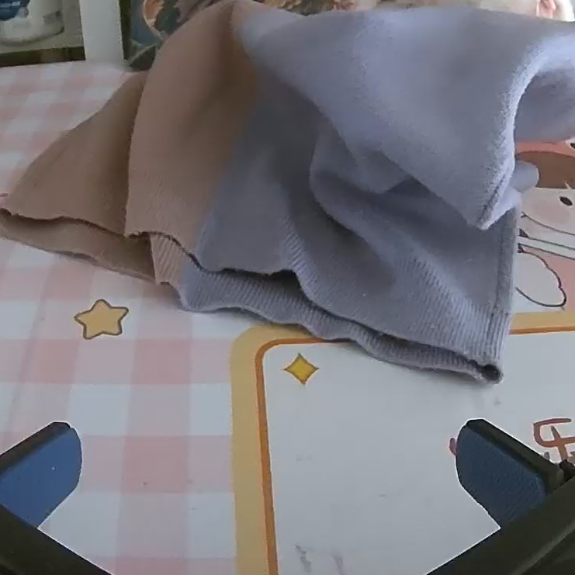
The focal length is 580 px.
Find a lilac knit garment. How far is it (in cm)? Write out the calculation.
Position in the image: (368, 186)
Edge pixels: (264, 319), (345, 11)
Apparent size = sqrt((345 - 264)^2 + (319 - 11)^2) = 318 px
True size: about 15.1 cm
Depth = focal length * true size / apparent size = 580 * 15.1 / 318 = 27.5 cm
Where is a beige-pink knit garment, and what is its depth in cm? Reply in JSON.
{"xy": [122, 171], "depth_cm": 32.7}
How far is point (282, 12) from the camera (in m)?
0.316
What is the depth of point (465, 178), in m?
0.220
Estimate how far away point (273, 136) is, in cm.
33.4
